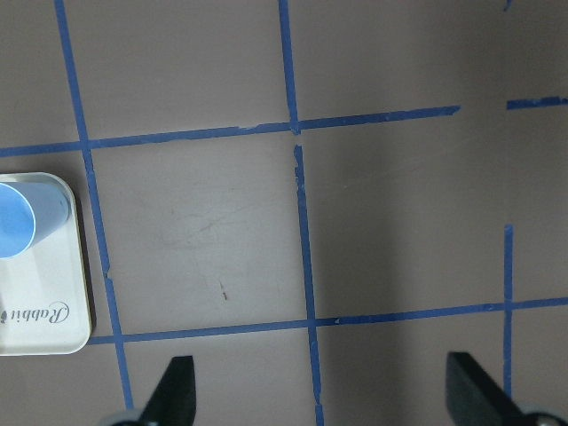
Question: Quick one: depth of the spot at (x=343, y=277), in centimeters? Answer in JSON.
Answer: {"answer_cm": 49.8}

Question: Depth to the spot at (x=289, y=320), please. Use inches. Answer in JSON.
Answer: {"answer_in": 20.0}

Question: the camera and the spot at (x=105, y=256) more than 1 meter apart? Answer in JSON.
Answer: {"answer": false}

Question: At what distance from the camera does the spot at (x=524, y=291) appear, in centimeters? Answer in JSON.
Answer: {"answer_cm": 50.0}

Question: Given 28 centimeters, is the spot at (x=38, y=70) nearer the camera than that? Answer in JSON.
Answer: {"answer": false}

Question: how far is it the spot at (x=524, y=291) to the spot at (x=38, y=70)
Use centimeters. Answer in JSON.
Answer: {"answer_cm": 61.9}

